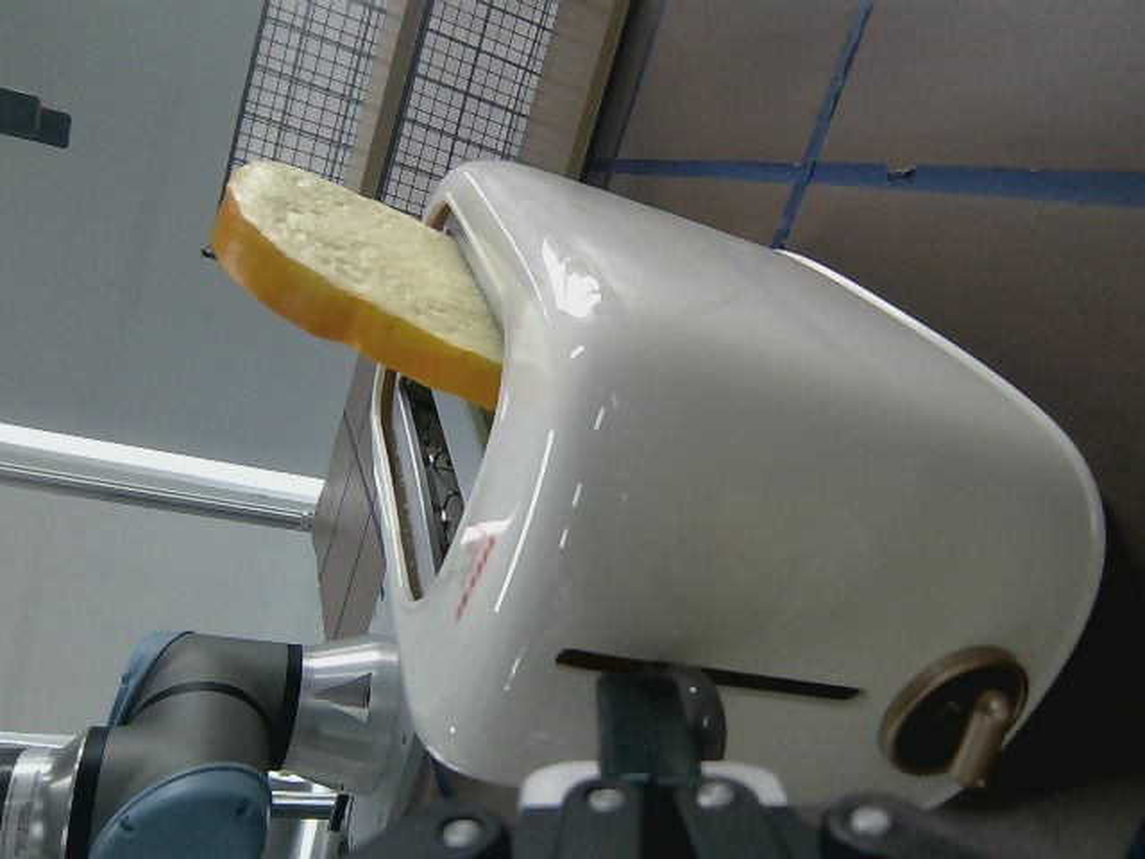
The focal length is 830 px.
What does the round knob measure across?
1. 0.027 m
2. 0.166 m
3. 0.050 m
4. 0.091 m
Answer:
1
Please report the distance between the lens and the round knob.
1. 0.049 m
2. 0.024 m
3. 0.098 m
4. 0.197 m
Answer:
4
